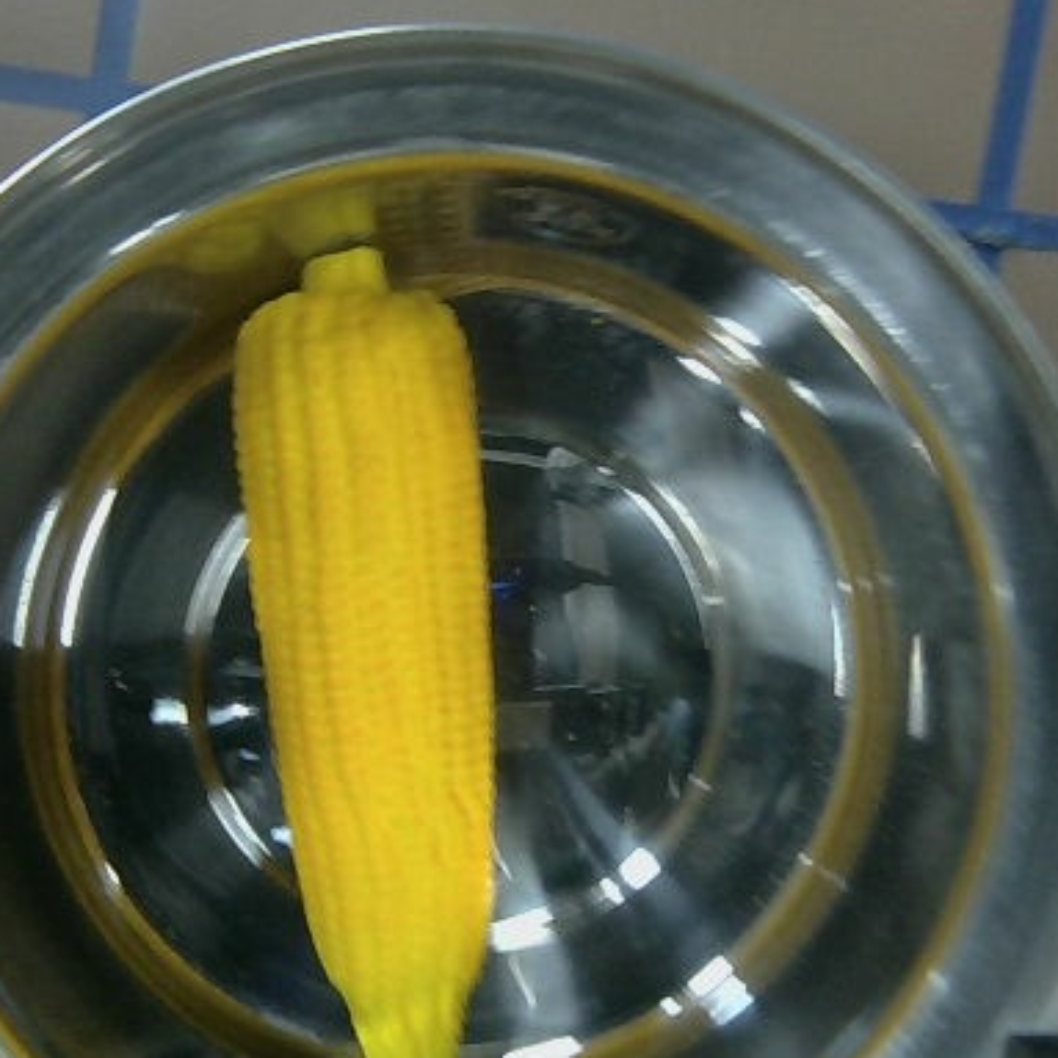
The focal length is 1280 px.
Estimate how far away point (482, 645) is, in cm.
27.0
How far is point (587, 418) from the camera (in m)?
0.309
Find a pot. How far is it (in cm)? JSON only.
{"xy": [824, 777], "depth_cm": 29.0}
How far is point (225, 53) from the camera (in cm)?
34.6
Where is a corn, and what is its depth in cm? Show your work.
Position in the image: (352, 368)
Opposite edges: (269, 691), (490, 674)
Apparent size = sqrt((490 - 269)^2 + (691 - 674)^2) = 222 px
Real size: about 4.6 cm
Depth = focal length * real size / apparent size = 1280 * 4.6 / 222 = 26.5 cm
